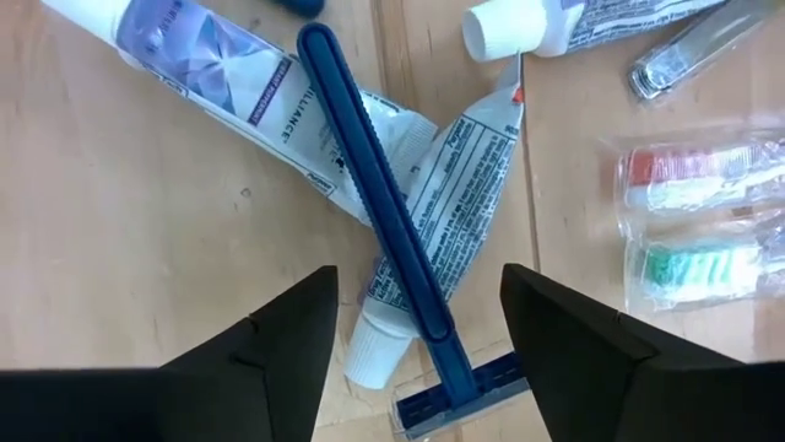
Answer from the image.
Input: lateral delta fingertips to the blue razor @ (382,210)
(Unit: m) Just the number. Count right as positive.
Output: -0.012
